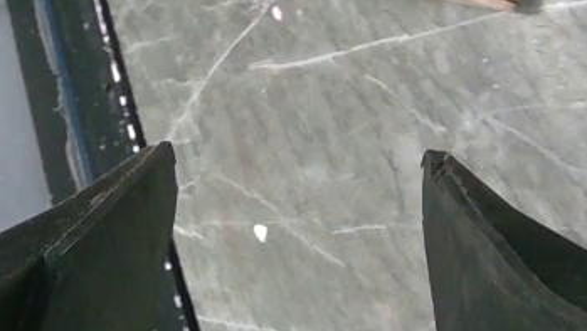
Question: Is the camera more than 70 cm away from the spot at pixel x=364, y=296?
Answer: No

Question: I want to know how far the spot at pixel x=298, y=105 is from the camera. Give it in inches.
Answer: 13.3 in

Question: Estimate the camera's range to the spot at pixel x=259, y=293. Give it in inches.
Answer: 14.5 in

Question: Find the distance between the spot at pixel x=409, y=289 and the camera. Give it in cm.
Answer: 29.9 cm

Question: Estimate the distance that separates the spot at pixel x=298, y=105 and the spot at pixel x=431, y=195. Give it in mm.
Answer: 211 mm

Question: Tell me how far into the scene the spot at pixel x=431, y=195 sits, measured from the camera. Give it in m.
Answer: 0.131 m

